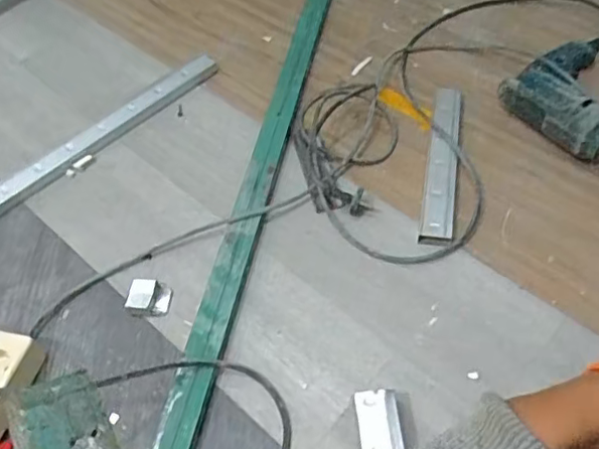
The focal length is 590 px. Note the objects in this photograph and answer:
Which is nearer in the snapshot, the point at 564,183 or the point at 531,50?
the point at 564,183

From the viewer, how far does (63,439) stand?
10.94 inches

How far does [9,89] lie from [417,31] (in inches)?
26.93

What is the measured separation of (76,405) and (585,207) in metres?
0.648

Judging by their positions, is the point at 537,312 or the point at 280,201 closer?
the point at 537,312

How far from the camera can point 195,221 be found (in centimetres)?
77.7

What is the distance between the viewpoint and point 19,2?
1112 millimetres

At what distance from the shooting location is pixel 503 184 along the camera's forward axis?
2.512ft

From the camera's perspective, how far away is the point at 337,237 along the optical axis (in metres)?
0.737

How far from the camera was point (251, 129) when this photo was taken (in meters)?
0.864

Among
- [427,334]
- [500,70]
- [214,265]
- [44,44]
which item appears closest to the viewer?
[427,334]

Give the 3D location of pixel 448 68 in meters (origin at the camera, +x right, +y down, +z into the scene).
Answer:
(0.228, -0.238, 0.893)

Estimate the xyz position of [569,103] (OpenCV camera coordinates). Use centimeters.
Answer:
(34.9, -15.7, 75.0)

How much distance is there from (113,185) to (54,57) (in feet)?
1.119

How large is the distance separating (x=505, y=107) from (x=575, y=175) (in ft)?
0.445

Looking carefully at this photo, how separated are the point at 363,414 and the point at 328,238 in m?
0.236

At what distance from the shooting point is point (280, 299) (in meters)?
0.696

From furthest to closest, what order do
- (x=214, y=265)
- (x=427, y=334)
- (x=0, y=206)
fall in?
1. (x=0, y=206)
2. (x=214, y=265)
3. (x=427, y=334)

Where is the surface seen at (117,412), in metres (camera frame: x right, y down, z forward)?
(-0.192, 0.198, 0.637)

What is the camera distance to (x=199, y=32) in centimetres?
102.5

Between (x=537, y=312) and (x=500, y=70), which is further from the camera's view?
(x=500, y=70)

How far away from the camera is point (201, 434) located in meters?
0.605

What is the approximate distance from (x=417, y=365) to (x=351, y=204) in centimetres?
22.1
